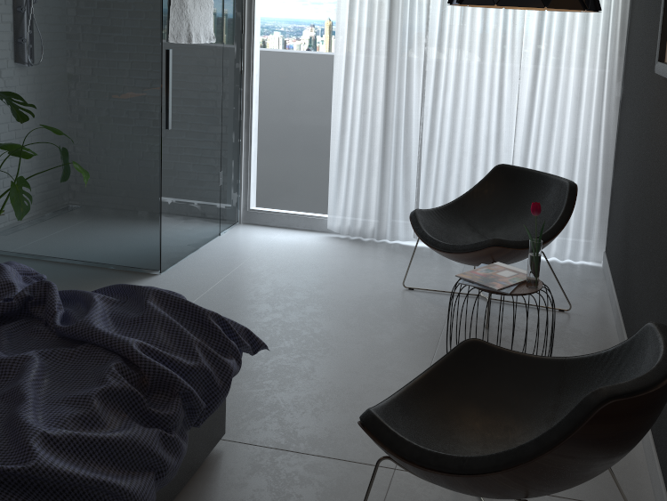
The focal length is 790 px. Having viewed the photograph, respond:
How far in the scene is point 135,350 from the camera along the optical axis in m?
2.15

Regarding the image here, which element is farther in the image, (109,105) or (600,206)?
(600,206)

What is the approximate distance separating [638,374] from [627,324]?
155cm

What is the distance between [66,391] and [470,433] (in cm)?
116

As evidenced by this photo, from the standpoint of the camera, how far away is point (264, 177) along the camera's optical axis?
560 cm

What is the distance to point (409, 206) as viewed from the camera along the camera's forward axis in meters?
5.26

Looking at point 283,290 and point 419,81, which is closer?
point 283,290

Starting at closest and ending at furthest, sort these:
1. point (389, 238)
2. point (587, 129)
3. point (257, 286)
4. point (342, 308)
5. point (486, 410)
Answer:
point (486, 410), point (342, 308), point (257, 286), point (587, 129), point (389, 238)

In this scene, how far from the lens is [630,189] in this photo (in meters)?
3.91

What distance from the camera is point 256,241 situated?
526 cm

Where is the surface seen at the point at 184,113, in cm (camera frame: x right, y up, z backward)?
(-87, 80, -458)

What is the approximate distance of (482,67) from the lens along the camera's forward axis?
4.84 meters

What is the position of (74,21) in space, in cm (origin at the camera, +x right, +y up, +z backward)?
(-143, 126, -429)

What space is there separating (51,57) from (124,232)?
106 cm

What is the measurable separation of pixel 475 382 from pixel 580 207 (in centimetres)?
269

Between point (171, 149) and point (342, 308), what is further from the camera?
point (171, 149)

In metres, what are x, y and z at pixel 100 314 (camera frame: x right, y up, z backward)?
(-0.67, -0.18, -2.34)

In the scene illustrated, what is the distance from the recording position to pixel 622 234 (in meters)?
4.16

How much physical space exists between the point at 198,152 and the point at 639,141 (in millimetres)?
2581

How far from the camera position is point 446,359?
8.62 ft

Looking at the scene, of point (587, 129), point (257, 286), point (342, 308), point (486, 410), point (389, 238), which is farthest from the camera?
point (389, 238)

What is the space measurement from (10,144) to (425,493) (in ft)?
9.70

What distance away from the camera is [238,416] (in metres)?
3.08
